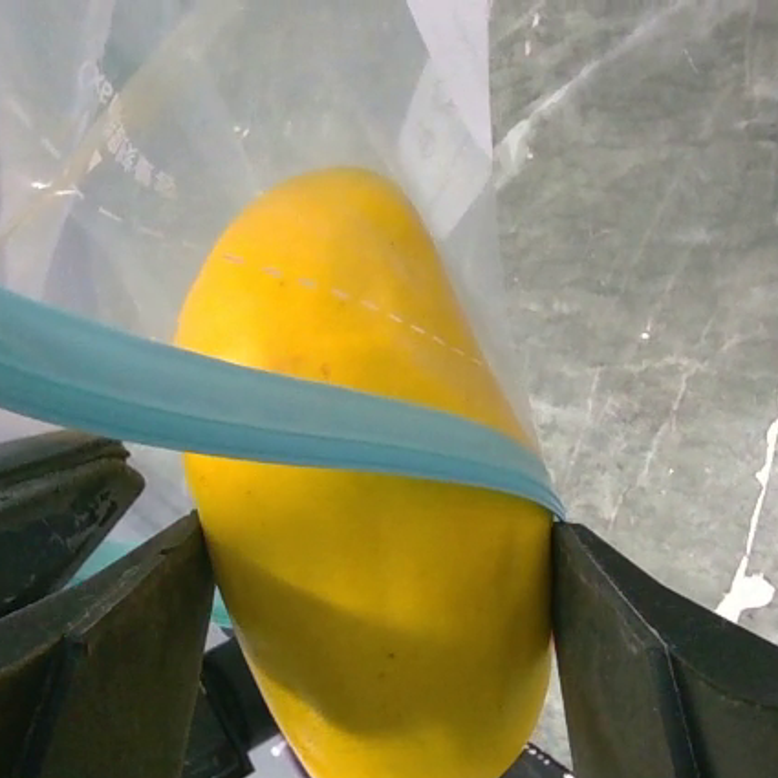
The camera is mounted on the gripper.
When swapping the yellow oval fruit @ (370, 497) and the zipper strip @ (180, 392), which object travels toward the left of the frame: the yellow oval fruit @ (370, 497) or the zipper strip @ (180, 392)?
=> The yellow oval fruit.
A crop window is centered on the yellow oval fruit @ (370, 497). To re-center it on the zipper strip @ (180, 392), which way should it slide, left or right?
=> Left.
